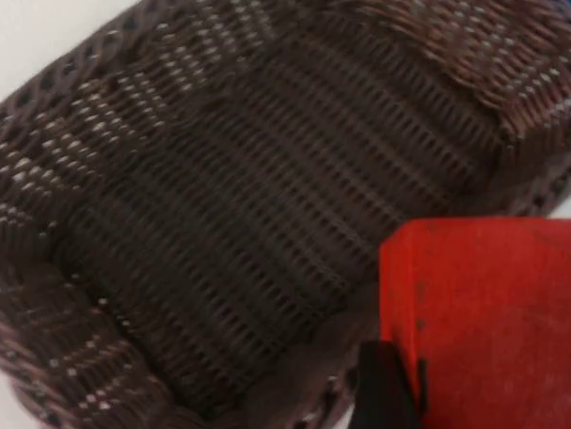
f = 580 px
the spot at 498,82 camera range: 30.3 cm
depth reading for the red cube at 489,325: 9.2 cm
